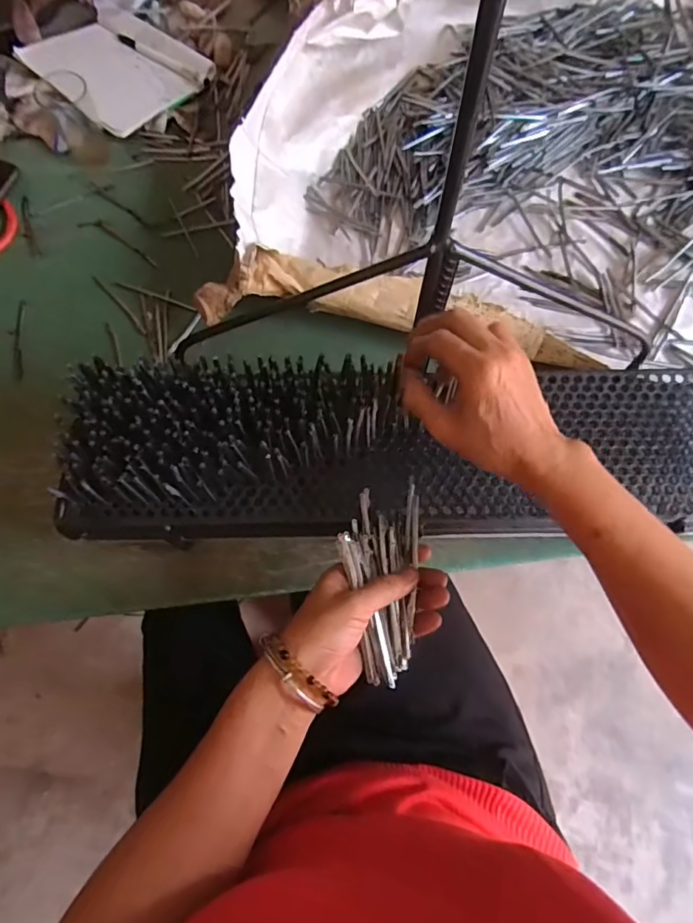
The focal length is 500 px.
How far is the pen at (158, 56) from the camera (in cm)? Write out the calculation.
Edges: (118, 35), (199, 81)
Real size parallel to the image plane ≈ 12.4 cm
Size in pixels = √((199 - 118)² + (81 - 35)²) = 93 px
Distance = focal length × real size / size in pixels = 500 × 12.4 / 93 = 66.7 cm
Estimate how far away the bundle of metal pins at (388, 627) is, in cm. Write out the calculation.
Edges: (369, 491), (369, 684)
Real size parallel to the image plane ≈ 14.7 cm
Size in pixels = 684 - 491 = 193 px
Distance = focal length × real size / size in pixels = 500 × 14.7 / 193 = 38.1 cm
